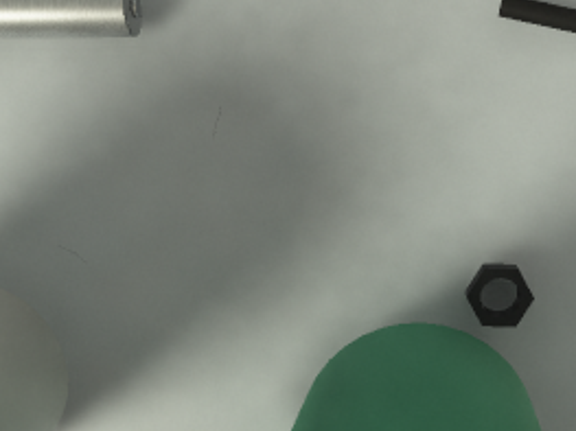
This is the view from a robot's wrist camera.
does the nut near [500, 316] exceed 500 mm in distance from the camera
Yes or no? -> No.
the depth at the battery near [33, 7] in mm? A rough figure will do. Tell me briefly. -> The depth is 227 mm.
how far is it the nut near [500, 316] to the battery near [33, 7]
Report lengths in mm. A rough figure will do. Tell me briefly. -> Looks like 142 mm.
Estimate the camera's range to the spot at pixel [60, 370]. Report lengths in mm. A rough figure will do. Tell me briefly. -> I'd estimate 246 mm.
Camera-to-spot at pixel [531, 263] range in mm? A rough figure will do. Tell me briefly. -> About 227 mm from the camera.
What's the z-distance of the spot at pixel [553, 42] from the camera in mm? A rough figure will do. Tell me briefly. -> 220 mm from the camera.
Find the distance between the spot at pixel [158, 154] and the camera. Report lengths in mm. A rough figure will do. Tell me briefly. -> 241 mm from the camera.
